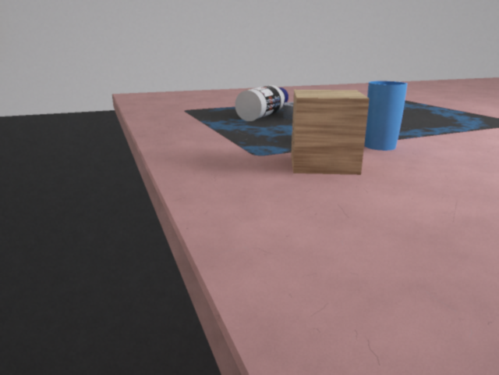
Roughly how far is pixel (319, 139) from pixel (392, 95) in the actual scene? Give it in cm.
~11.7 cm
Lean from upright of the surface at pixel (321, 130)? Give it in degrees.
~0°
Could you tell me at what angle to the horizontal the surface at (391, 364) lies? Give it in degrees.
~0°
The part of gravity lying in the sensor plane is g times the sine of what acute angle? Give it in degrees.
~69°
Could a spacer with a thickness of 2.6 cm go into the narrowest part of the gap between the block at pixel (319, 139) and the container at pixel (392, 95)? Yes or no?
yes
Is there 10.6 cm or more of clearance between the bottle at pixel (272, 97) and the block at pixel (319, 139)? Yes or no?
yes
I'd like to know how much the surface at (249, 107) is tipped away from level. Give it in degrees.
~90°
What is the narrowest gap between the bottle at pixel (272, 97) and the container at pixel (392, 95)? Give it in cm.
~16.4 cm
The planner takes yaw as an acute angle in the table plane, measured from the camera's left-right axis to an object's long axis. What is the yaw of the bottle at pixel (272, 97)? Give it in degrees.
~61°
